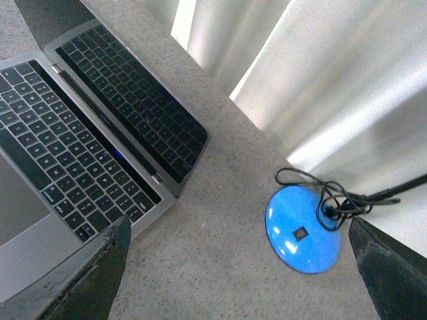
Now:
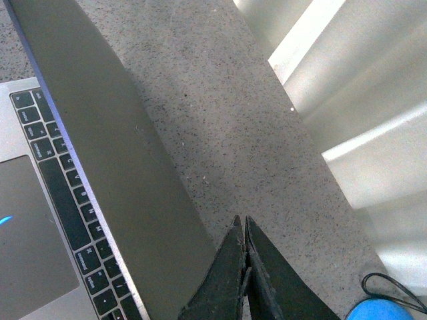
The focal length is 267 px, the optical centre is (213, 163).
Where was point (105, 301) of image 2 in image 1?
[74, 219]
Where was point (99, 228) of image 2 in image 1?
[56, 172]
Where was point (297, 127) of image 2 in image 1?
[204, 79]
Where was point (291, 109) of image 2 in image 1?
[197, 67]
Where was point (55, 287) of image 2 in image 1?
[31, 217]
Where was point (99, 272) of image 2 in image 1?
[64, 201]
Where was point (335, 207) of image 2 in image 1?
[246, 131]
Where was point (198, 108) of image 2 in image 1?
hidden
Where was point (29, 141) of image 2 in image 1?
out of view
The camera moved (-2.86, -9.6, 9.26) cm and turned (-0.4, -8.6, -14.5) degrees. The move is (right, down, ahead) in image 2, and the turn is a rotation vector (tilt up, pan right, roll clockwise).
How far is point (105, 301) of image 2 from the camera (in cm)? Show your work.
Same point in image 1: (74, 219)
Lens distortion: small
With the camera's turn undone = (74, 219) rotated by (0.4, 8.6, 14.5) degrees = (113, 184)
Disparity in y = 184 - 301 = -117 px
Pixels from centre = 184 - 163 = 21 px
Depth = (focal length * move down - pixels from centre * move ahead) / disparity = (267 * (-9.6) - 21 * 9.26) / (-117) = (-2563.2 - 194.46) / (-117) = -2757.66 / (-117) = 23.6 cm
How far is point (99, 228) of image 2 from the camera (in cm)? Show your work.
Same point in image 1: (56, 172)
Lens distortion: small
With the camera's turn undone = (56, 172) rotated by (0.4, 8.6, 14.5) degrees = (108, 138)
Disparity in y = 138 - 228 = -90 px
Pixels from centre = 138 - 163 = -25 px
Depth = (focal length * move down - pixels from centre * move ahead) / disparity = (267 * (-9.6) - (-25) * 9.26) / (-90) = (-2563.2 - (-231.5)) / (-90) = -2331.7 / (-90) = 25.9 cm
